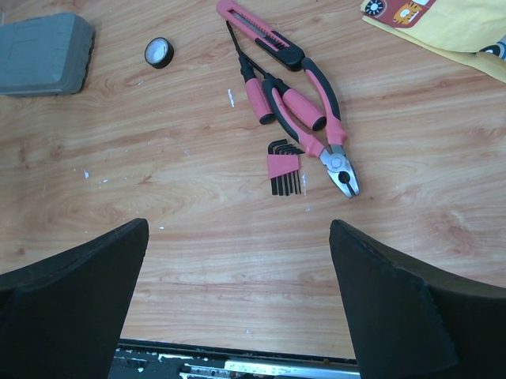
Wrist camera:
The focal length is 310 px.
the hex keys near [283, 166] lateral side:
right
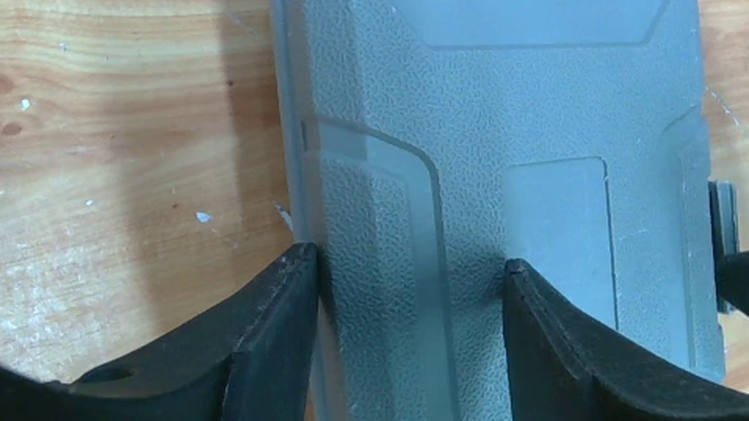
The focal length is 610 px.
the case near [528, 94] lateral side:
right
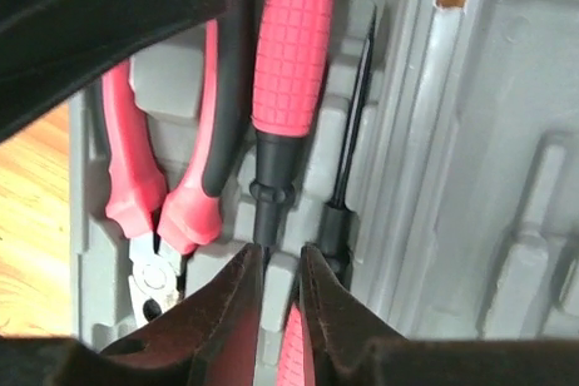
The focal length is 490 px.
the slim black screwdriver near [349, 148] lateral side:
right
